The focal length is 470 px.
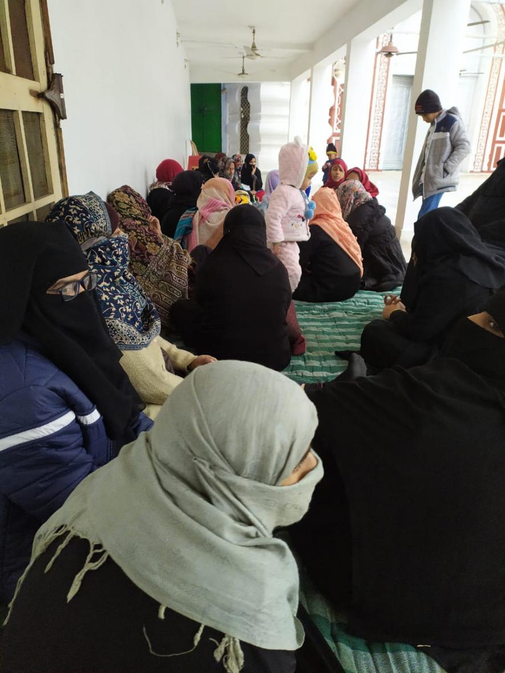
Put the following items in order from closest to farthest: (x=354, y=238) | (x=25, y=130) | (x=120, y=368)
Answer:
(x=120, y=368)
(x=25, y=130)
(x=354, y=238)

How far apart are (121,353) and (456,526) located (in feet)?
3.27

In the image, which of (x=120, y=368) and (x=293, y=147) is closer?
(x=120, y=368)

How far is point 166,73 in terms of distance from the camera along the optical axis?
5859 millimetres

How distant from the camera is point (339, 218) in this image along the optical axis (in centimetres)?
337

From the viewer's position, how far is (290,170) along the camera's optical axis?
336cm

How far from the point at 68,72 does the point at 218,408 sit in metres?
2.01

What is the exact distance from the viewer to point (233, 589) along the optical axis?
0.62 m

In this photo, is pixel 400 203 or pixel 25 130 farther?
pixel 400 203

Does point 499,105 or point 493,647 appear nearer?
point 493,647

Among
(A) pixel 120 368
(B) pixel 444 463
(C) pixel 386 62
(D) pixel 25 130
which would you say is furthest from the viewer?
(C) pixel 386 62

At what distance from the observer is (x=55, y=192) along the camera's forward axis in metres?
1.91

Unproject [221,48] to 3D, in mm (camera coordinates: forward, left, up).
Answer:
(9750, 650, 5960)

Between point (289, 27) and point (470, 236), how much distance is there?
7727 millimetres

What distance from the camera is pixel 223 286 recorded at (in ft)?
6.68

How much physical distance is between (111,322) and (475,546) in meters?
1.13

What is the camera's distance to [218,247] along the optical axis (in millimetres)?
2131

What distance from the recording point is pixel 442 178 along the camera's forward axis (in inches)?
166

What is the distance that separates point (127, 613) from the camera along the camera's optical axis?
0.61m

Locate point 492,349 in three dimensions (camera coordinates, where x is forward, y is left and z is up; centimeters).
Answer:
(118, -60, -3)

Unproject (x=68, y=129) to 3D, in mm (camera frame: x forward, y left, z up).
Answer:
(2027, 793, 893)

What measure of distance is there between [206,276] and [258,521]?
1527mm

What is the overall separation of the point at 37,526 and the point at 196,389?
2.06 ft
